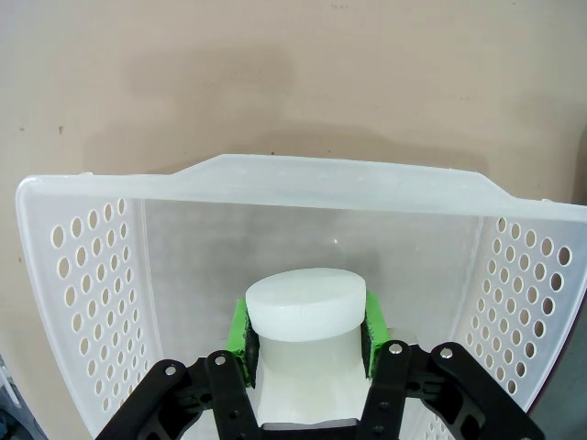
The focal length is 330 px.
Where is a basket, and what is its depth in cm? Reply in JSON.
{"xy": [141, 261], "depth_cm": 16.4}
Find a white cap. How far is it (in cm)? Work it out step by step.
Position in the image: (304, 304)
Endpoints: (248, 310), (365, 299)
Size in pixels = sqrt((365 - 248)^2 + (310 - 299)^2) = 118 px
Real size: about 4.8 cm
Distance = focal length * real size / size in pixels = 330 * 4.8 / 118 = 13.4 cm
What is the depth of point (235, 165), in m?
0.078
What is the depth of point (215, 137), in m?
0.152
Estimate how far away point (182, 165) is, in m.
0.155
